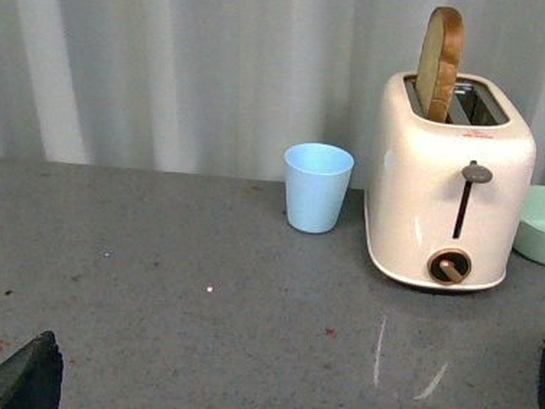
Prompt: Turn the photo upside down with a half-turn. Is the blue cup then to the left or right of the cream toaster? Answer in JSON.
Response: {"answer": "right"}

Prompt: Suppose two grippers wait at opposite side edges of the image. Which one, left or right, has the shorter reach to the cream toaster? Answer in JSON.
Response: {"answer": "right"}

